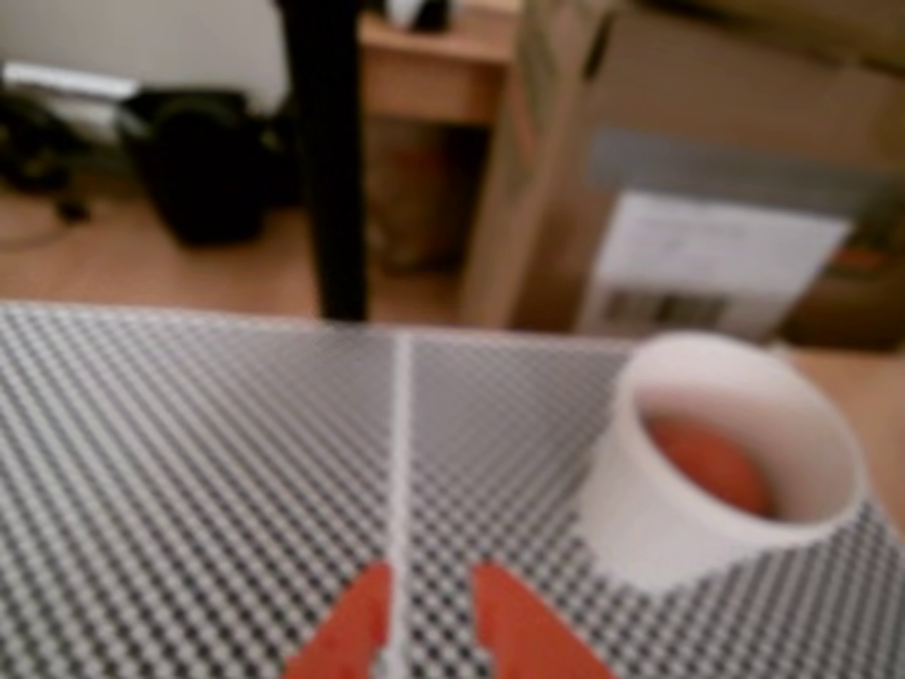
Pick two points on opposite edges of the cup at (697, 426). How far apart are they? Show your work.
Real span ≈ 9.2 cm
Edge pixels: (668, 334), (740, 558)
Span in the image = sqrt((740 - 668)^2 + (558 - 334)^2) = 235 px
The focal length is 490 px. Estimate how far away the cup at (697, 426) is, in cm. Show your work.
Distance from the camera = focal length * real span / span in the image = 490 * 9.2 / 235 = 19.2 cm
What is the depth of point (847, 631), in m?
0.246
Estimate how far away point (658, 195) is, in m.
0.425
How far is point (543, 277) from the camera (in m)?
0.483
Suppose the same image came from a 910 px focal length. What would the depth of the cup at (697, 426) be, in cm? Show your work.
Distance from the camera = focal length * real span / span in the image = 910 * 9.2 / 235 = 35.6 cm
